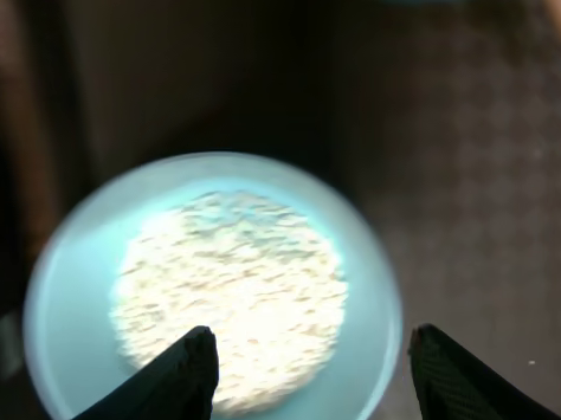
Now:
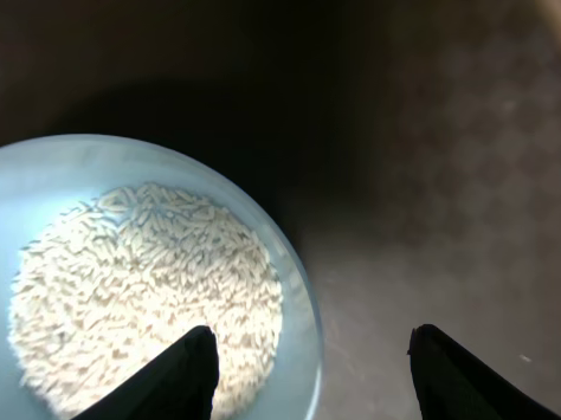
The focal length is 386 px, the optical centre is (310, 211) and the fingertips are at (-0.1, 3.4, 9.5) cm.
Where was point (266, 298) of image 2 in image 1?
[332, 296]
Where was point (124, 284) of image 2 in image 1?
[215, 274]
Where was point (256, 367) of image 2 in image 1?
[318, 352]
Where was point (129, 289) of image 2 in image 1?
[219, 278]
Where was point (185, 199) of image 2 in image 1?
[271, 206]
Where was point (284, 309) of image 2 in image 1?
[346, 305]
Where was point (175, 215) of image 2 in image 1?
[262, 220]
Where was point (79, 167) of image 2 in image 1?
[185, 178]
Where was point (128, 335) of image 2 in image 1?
[215, 317]
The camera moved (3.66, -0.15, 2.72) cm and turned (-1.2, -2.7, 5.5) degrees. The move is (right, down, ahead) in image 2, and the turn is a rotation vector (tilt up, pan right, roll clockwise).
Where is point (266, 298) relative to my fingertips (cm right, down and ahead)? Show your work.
Same point in image 1: (332, 296)
Lens distortion: small
Without the rotation = (332, 296) rotated by (1.2, 2.7, -5.5) degrees = (358, 285)
Parallax in x = 358 - 266 = 92 px
Pixels from centre = 358 - 310 = 48 px
Depth = (focal length * move right - pixels from centre * move ahead) / parallax = (386 * 3.66 - 48 * 2.72) / 92 = (1412.76 - 130.56) / 92 = 1282.2 / 92 = 13.9 cm
Right of the camera = (x - centre x) * depth / focal length = (266 - 310) * 13.9 / 386 = -1.6 cm
Down from the camera = (y - centre y) * depth / focal length = (298 - 211) * 13.9 / 386 = 3.1 cm
From the fingertips = (right, down, depth) - fingertips = (-1.6, 3.1, 13.9) - (-0.1, 3.4, 9.5) = (-1.5, -0.3, 4.4) cm
Is that point where the fingertips would close? no
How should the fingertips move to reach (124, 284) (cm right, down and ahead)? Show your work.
Same point in image 1: (215, 274)
Lens distortion: small
Without the rotation = (215, 274) rotated by (1.2, 2.7, -5.5) degrees = (240, 273)
Parallax in x = 240 - 124 = 116 px
Pixels from centre = 240 - 310 = -70 px
Depth = (focal length * move right - pixels from centre * move ahead) / parallax = (386 * 3.66 - (-70) * 2.72) / 116 = (1412.76 - (-190.4)) / 116 = 1603.16 / 116 = 13.8 cm
Right of the camera = (x - centre x) * depth / focal length = (124 - 310) * 13.8 / 386 = -6.6 cm
Down from the camera = (y - centre y) * depth / focal length = (284 - 211) * 13.8 / 386 = 2.6 cm
From the fingertips = (right, down, depth) - fingertips = (-6.6, 2.6, 13.8) - (-0.1, 3.4, 9.5) = (-6.5, -0.8, 4.3) cm
Is that point where the fingertips would close? no
